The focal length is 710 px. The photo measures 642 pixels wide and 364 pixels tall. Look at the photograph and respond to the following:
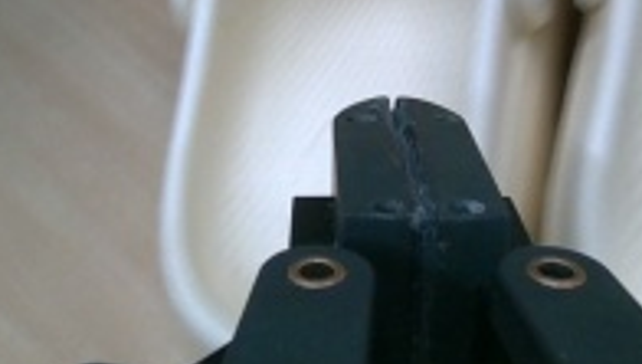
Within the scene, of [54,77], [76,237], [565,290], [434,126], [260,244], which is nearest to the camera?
[565,290]

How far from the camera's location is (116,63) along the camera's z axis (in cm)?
26.1

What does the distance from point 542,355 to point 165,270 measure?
161mm

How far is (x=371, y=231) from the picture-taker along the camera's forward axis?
0.08 m

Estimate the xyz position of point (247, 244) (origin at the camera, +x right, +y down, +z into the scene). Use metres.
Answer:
(-0.021, 0.018, 0.207)

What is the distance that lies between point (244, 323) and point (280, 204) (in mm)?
143

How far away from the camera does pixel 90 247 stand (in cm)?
22.6

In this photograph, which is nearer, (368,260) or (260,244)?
(368,260)

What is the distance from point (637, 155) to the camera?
185mm

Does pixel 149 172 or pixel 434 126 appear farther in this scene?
pixel 149 172

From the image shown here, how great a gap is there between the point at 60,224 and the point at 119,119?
0.04 m

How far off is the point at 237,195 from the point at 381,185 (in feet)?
0.43

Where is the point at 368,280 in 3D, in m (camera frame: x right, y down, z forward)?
(0.005, 0.010, 0.072)

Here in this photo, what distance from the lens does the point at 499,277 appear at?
7.3 centimetres

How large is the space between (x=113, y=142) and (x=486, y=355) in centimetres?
18.9

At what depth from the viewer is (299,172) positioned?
212 millimetres

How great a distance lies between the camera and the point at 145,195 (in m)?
0.23

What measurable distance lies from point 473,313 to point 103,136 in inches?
7.57

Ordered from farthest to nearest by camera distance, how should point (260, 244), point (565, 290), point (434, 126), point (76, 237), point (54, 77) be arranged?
point (54, 77)
point (76, 237)
point (260, 244)
point (434, 126)
point (565, 290)

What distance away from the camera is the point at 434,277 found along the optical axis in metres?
0.08

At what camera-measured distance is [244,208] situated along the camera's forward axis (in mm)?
212

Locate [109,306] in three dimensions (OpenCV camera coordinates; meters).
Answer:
(-0.062, 0.036, 0.214)

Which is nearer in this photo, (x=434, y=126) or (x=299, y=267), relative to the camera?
(x=299, y=267)
